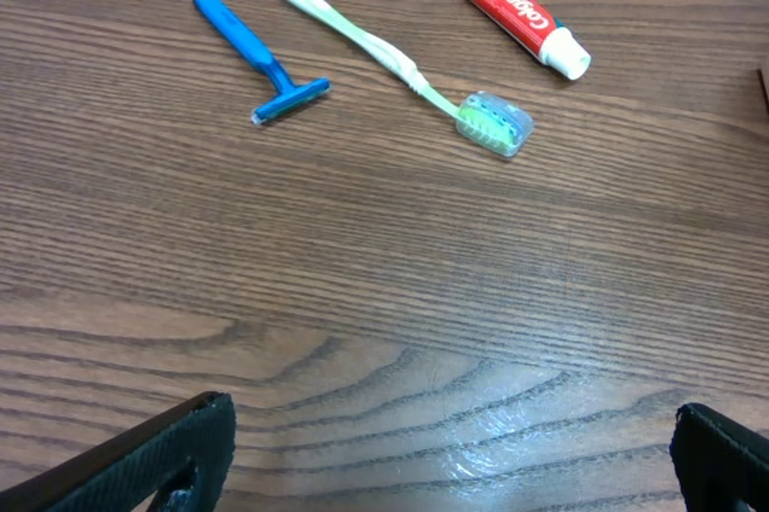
Should an alarm that triggers when the blue razor at column 294, row 94 is right of the gripper in the camera view stay silent?
(1) no
(2) yes
Answer: 2
For an arm entering from the left edge of the camera's view, which of the blue razor at column 294, row 94 or the toothpaste tube at column 517, row 20 is first in line?
(1) the blue razor
(2) the toothpaste tube
Answer: 1
